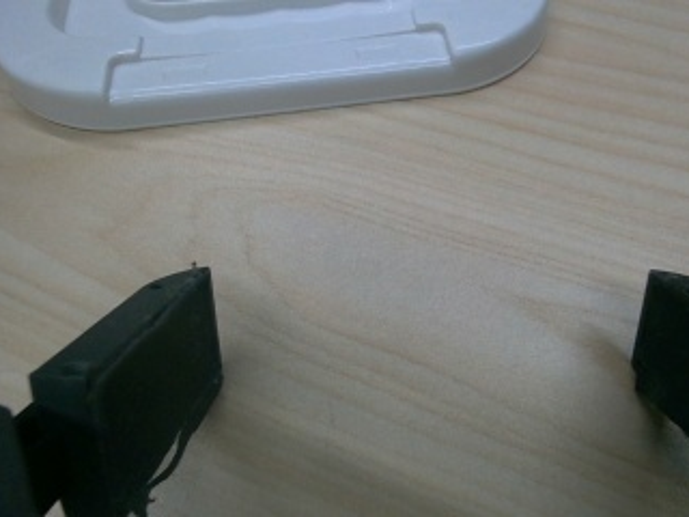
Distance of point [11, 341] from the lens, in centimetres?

It's about 10.9 centimetres away.

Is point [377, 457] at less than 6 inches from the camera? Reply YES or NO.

YES

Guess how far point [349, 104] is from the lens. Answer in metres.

0.134 metres or so.

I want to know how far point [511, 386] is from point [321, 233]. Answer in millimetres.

It comes to 56 millimetres.

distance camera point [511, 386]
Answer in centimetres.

The camera is 9.4 centimetres from point [511, 386].

